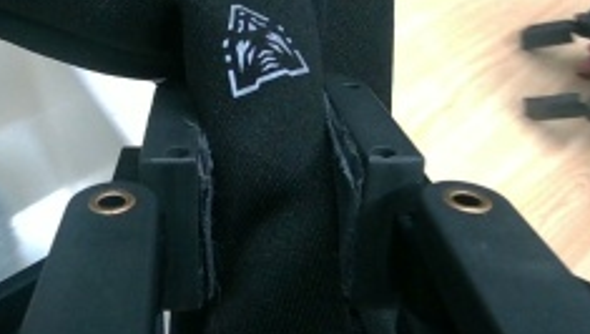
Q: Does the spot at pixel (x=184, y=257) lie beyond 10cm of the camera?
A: No.
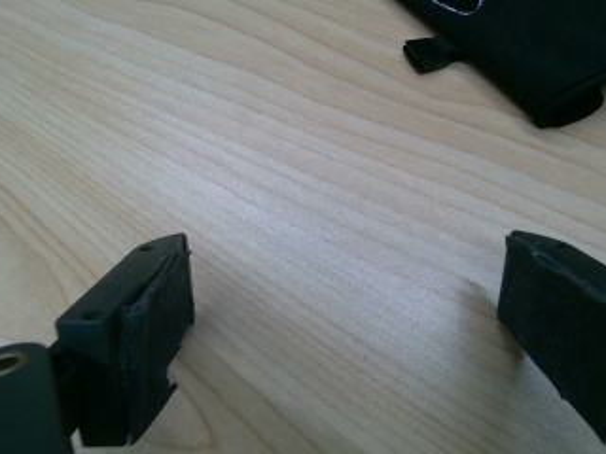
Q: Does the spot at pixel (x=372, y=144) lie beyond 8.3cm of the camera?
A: Yes.
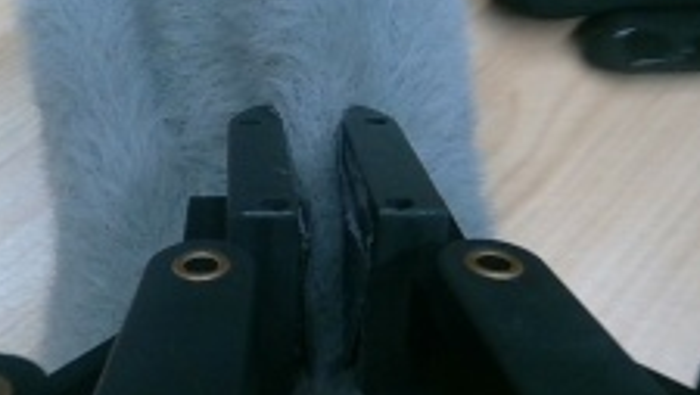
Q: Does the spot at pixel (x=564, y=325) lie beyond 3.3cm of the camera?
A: Yes.
